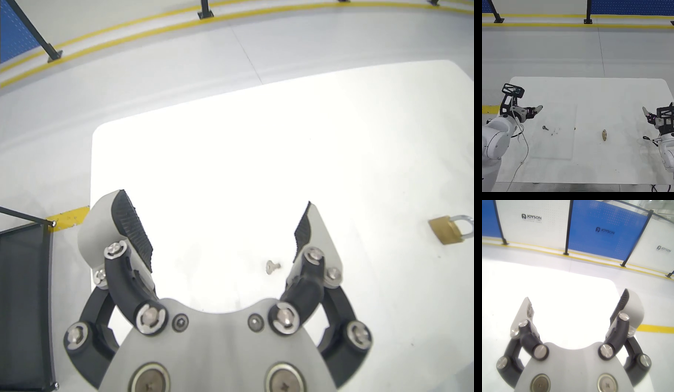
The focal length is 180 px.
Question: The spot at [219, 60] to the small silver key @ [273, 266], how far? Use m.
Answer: Roughly 1.62m.

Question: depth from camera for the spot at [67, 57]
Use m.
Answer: I'd say 1.49m.

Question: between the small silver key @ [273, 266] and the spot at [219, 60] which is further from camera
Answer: Looks like the spot at [219, 60].

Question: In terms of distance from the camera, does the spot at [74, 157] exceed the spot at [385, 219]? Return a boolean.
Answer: true

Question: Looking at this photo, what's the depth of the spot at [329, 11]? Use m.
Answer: The camera is 1.55m from the spot at [329, 11].

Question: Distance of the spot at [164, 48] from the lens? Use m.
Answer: Close to 1.44m.

